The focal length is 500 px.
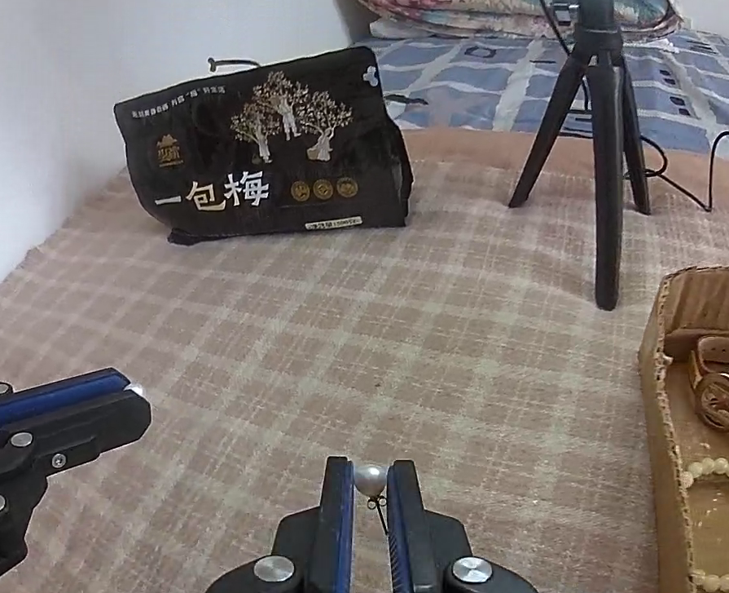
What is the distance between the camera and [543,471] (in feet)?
0.714

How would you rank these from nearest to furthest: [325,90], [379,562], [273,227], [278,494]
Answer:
1. [379,562]
2. [278,494]
3. [325,90]
4. [273,227]

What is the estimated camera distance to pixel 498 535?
7.78 inches

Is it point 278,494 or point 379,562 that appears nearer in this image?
point 379,562

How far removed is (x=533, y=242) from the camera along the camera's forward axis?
357mm

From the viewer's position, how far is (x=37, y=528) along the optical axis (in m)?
0.233

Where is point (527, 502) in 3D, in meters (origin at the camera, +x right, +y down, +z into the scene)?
(0.075, 0.092, 0.207)

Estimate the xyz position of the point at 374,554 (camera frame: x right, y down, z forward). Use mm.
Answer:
(5, 113, 201)

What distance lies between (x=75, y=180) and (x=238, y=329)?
0.403m

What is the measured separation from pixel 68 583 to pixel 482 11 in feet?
3.758

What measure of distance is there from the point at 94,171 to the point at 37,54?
0.599 feet

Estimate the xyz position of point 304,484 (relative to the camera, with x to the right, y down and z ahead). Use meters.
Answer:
(-0.030, 0.092, 0.236)

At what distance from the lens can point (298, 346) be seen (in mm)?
313

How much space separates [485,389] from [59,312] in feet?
1.212

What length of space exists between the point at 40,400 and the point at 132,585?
0.130m

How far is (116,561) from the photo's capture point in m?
0.213

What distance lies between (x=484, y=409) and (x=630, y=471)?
0.276ft

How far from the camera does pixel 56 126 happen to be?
0.516m

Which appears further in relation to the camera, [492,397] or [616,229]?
[616,229]

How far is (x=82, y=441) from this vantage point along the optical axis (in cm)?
13.0

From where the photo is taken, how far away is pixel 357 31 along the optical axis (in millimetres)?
1139

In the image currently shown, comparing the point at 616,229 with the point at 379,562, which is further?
the point at 616,229

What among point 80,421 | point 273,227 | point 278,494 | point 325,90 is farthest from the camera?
point 273,227
